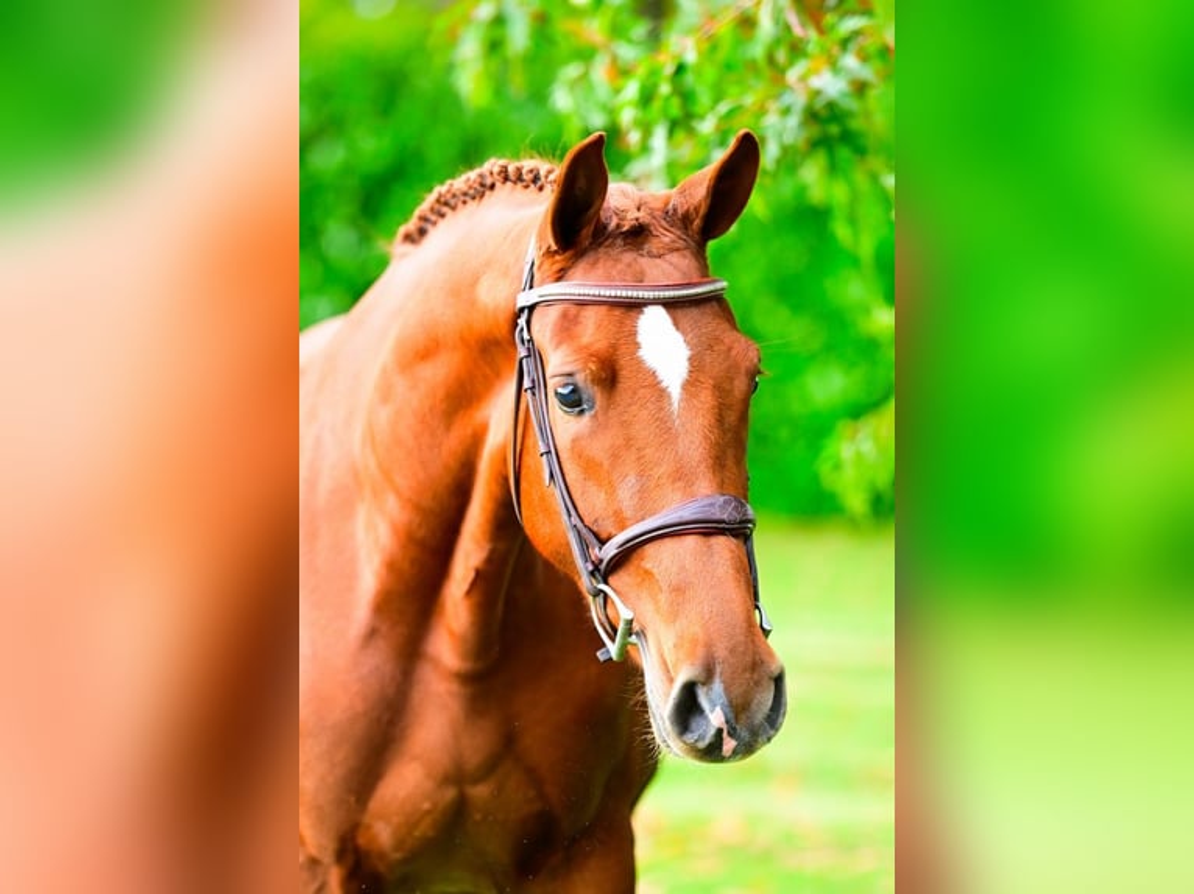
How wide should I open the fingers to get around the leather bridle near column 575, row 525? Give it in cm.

25 centimeters

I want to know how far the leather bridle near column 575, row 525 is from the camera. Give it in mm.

2064 millimeters

